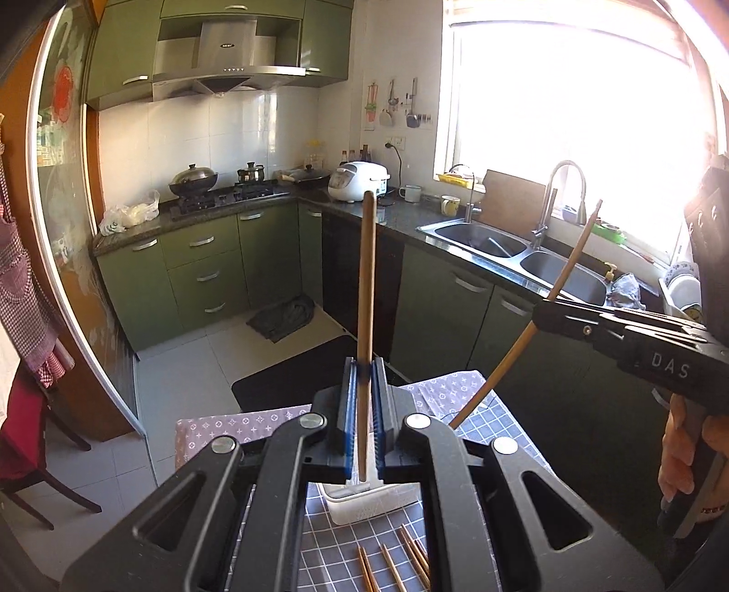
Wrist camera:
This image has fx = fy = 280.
d(the spot at (515,234), the spot at (218,207)) (centimetres) = 154.6
the spot at (451,135) z distance from camera (centimetres) = 136.7
the spot at (391,433) camera depth (centimetres) = 7.5
which farther the spot at (515,234) or the spot at (218,207) = spot at (218,207)
farther target (the spot at (295,354), the spot at (431,383)) = spot at (295,354)
the spot at (575,147) distance to camera (centimetres) = 87.0
range the spot at (431,383) to the spot at (451,135) (centimetres) = 144.0
